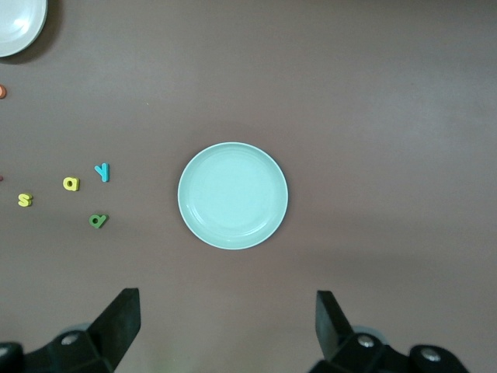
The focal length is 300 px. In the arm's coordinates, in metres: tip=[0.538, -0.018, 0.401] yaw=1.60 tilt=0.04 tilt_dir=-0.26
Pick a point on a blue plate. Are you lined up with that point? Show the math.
Blue plate: at (231, 189)
Where the gripper would land: (245, 186)
Offset right in the picture ≈ -0.025 m
Offset up in the picture ≈ -0.007 m
Picture right, in the arm's axes = (cos(yaw), sin(yaw)) = (cos(1.60), sin(1.60)) = (-0.029, 1.000)
Picture up, in the arm's axes = (-sin(yaw), cos(yaw)) = (-1.000, -0.029)
Move = offset right × picture right + offset up × picture up = -0.025 × (-0.029, 1.000) + (-0.007) × (-1.000, -0.029) = (0.008, -0.025) m
Target = tip + move = (0.538, -0.018) + (0.008, -0.025) = (0.546, -0.043) m
Length of the move = √(0.008² + (-0.025)²) = 0.026 m
Lined up (within 0.02 m)? 0.026 ≥ 0.02, so no
